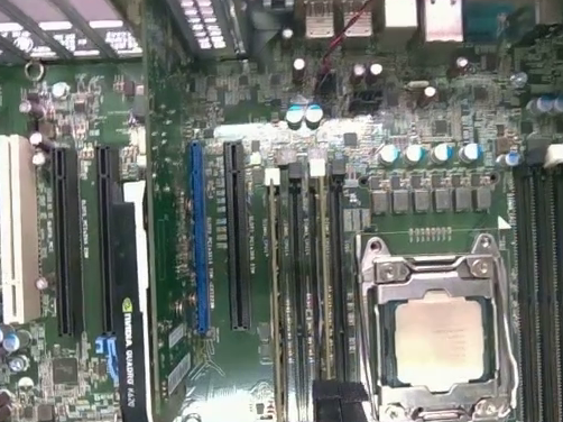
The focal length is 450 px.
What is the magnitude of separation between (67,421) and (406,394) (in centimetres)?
16.6

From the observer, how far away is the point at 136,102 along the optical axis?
0.739 feet

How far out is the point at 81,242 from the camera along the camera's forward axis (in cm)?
22.2

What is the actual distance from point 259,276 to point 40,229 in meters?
0.108

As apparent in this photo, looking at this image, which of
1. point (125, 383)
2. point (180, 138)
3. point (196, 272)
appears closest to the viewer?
point (125, 383)

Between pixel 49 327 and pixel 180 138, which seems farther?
pixel 49 327

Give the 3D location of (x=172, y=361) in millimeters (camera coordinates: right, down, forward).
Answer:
(-40, 56, 163)

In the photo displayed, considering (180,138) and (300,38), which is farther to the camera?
(300,38)

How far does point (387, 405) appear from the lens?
210mm

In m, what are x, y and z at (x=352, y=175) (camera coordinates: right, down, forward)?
(0.036, -0.017, 0.221)

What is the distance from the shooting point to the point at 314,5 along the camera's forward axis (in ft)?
0.678

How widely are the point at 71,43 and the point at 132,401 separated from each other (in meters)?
0.158

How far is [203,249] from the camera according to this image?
0.221 m

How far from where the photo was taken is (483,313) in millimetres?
212

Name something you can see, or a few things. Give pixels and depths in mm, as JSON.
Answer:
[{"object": "CPU socket", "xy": [436, 336], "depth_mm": 209}]

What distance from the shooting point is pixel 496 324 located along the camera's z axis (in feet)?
0.687

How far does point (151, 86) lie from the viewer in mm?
156

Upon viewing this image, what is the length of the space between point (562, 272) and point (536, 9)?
12.6cm
